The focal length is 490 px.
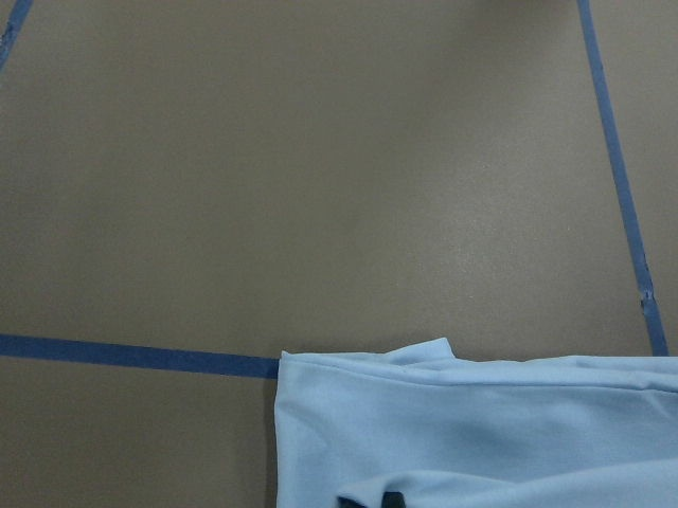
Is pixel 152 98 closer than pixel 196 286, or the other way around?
pixel 196 286

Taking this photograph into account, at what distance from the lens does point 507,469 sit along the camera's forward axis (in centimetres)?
23.0

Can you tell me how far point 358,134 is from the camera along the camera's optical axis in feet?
1.017

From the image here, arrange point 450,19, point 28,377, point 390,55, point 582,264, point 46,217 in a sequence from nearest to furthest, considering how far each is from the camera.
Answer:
1. point 28,377
2. point 46,217
3. point 582,264
4. point 390,55
5. point 450,19

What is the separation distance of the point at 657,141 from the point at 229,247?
0.982ft

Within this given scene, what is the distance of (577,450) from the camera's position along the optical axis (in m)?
0.238

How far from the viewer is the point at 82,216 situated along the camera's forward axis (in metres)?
0.265

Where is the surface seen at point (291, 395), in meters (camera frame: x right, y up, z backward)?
(-0.022, -0.064, -0.228)

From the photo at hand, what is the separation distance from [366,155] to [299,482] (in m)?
0.188

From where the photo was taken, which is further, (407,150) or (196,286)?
(407,150)

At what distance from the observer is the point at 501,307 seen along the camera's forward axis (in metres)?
0.273

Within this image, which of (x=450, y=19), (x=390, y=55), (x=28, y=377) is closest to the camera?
(x=28, y=377)

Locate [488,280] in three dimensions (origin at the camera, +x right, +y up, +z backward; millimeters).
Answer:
(84, -14, -279)

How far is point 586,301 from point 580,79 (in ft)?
0.570

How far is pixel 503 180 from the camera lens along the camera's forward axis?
30.9 cm

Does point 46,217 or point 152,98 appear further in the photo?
point 152,98

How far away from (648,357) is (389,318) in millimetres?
147

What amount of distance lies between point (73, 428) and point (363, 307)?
14.8 cm

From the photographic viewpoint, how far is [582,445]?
23.9 centimetres

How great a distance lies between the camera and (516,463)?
231 mm

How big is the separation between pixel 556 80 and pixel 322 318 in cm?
24.7

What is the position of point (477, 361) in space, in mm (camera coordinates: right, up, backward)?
(72, -55, -258)

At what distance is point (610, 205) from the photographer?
12.30 inches
